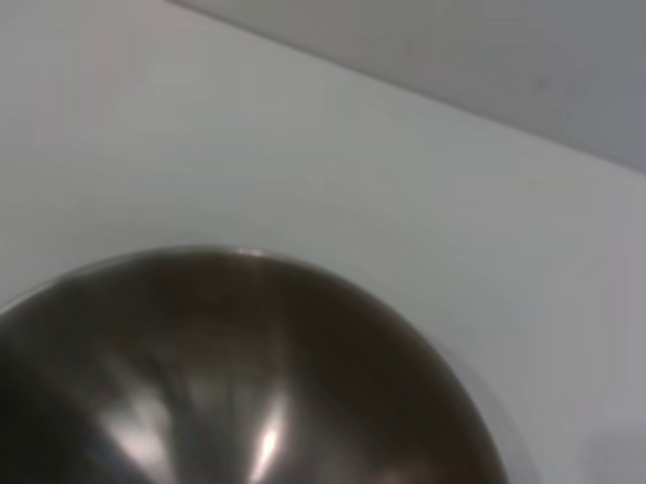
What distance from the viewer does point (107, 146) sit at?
14.71 inches

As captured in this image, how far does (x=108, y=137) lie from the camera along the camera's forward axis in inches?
14.88

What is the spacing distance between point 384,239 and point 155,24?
0.234 meters

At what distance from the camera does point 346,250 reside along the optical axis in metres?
0.320

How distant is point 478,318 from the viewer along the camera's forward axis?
0.299 m

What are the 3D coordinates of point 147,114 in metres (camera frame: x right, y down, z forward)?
(-0.115, -0.082, 0.388)

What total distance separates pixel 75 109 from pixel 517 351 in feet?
0.994

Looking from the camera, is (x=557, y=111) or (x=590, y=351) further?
(x=557, y=111)

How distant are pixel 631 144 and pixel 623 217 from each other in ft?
0.168

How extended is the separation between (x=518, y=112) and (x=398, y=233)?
0.392ft

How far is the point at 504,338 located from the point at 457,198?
3.42 inches

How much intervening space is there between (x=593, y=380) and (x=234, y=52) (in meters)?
0.293

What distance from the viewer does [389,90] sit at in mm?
391

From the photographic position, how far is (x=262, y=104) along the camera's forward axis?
15.19 inches

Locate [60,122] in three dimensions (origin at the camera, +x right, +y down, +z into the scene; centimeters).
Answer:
(-16.9, -7.6, 38.6)

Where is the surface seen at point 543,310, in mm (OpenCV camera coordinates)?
(105, 33, 303)

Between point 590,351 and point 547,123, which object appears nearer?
point 590,351

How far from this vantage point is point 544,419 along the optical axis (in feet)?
0.889

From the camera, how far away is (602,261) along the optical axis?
322 millimetres

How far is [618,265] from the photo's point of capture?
0.321 m

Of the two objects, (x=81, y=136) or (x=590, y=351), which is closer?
(x=590, y=351)
